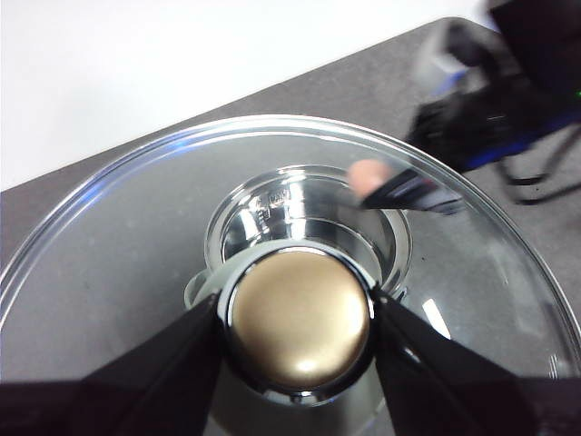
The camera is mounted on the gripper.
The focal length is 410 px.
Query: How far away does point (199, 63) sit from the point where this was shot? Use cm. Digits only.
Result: 79.0
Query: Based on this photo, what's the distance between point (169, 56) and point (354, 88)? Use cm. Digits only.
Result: 39.3
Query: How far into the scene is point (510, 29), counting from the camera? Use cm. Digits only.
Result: 25.1
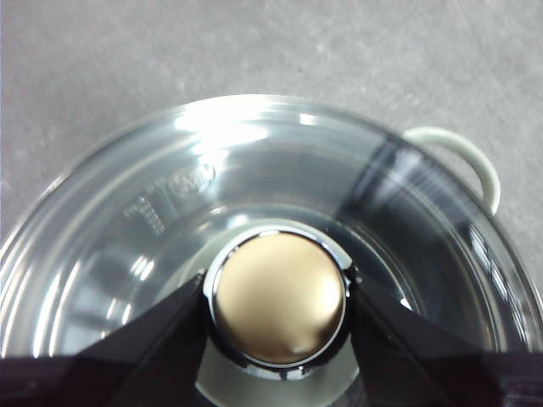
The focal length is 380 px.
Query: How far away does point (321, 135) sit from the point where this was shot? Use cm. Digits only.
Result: 22.4
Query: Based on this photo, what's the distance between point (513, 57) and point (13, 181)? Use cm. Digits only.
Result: 53.2
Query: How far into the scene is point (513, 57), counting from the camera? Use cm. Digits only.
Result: 43.6
